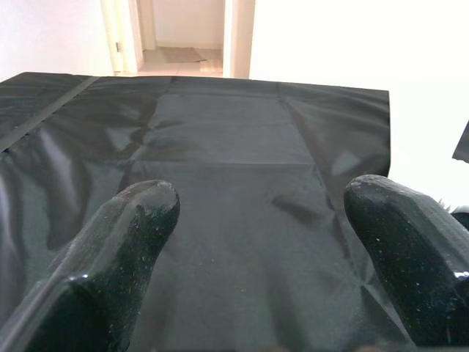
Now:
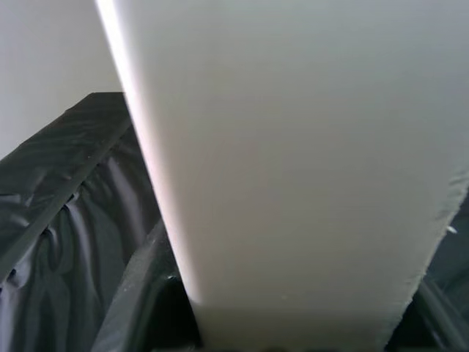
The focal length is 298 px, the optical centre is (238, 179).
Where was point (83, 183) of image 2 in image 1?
[7, 150]
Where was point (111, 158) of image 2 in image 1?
[42, 128]
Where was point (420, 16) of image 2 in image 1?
out of view
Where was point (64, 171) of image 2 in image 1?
out of view
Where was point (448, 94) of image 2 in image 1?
out of view
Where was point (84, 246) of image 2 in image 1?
[3, 204]
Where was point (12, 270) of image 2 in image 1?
out of view
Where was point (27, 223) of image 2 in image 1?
out of view
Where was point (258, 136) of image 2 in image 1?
out of view
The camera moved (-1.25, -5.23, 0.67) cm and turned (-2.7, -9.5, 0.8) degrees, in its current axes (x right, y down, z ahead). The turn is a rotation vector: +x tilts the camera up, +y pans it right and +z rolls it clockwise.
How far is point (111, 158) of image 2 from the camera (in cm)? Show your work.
In image 1: (42, 128)
Lens distortion: small
With the camera's turn undone = (42, 128) rotated by (2.7, 9.5, -0.8) degrees = (104, 121)
Parallax in y = 121 − 158 = -37 px
Pixels from centre = 121 − 179 = -58 px
Depth = (focal length × move down − pixels from centre × move ahead) / parallax = (298 × (-5.23) − (-58) × 0.67) / (-37) = (-1558.54 − (-38.86)) / (-37) = -1519.68 / (-37) = 41.1 cm
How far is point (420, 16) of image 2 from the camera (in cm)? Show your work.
In image 1: out of view, so can't triangulate
Estimated depth ≈ 3.5 cm
